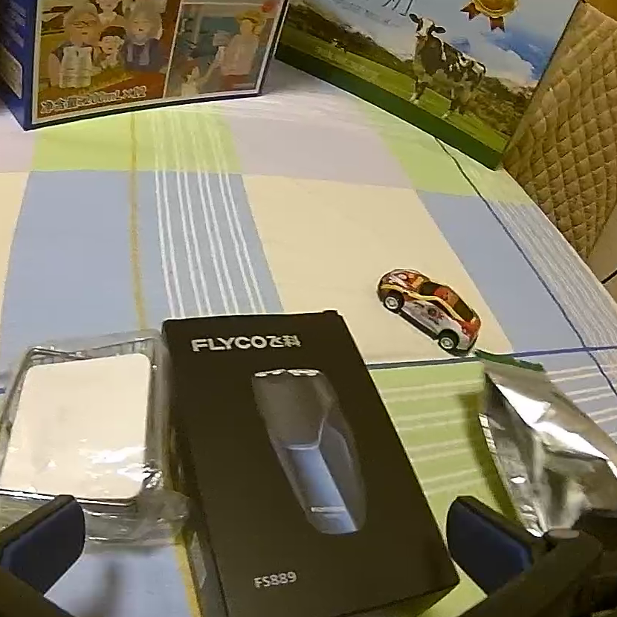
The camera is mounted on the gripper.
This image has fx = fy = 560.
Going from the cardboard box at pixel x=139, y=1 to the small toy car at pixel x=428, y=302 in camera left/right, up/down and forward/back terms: 18.2 centimetres right, 22.4 centimetres down and 2.3 centimetres back.
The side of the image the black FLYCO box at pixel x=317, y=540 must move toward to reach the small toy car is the right.
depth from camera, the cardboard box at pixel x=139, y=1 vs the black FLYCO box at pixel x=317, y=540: farther
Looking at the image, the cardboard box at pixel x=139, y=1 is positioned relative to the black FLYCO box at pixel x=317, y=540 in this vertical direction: up.
